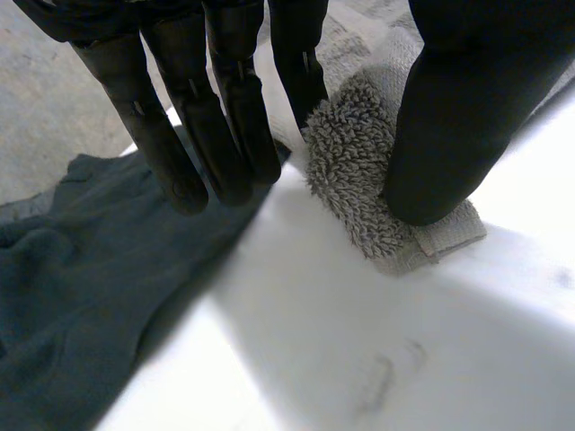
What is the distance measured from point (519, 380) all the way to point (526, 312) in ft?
0.056

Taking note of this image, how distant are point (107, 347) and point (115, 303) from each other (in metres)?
0.019

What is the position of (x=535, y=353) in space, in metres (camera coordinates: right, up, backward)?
(0.057, -0.031, -0.081)

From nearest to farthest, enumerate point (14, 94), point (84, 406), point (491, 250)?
1. point (491, 250)
2. point (84, 406)
3. point (14, 94)

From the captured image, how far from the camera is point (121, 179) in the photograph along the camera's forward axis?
0.880 feet

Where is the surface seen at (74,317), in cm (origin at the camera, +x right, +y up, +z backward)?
(-9.7, -4.5, -15.9)

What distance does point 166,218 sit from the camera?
0.221m

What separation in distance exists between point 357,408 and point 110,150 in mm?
578

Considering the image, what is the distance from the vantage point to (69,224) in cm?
25.8

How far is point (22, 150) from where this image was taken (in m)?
0.499

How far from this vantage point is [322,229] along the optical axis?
0.148 meters

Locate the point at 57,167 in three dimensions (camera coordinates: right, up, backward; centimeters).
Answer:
(-34.7, 7.7, -52.7)

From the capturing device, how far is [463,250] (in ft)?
0.344

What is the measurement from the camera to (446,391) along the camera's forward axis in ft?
0.277

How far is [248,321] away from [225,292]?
0.072ft

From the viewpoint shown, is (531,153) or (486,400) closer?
(486,400)

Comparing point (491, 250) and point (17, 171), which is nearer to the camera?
point (491, 250)

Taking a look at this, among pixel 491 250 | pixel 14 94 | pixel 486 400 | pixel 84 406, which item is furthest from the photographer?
pixel 14 94

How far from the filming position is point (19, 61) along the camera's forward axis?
0.473 metres

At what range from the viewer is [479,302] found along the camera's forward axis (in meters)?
0.094

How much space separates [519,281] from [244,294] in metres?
0.097

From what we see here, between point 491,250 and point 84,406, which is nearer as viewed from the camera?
point 491,250

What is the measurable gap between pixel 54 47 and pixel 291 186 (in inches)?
19.69
